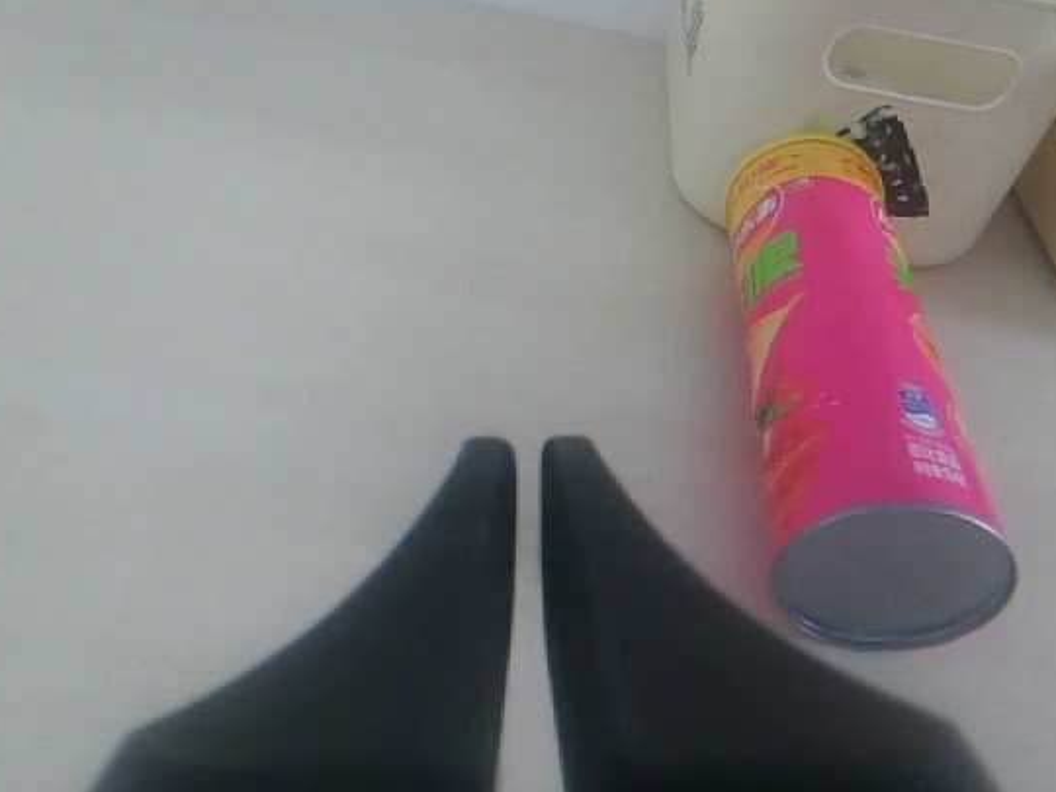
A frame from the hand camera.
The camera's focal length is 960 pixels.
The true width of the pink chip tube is 0.06m.
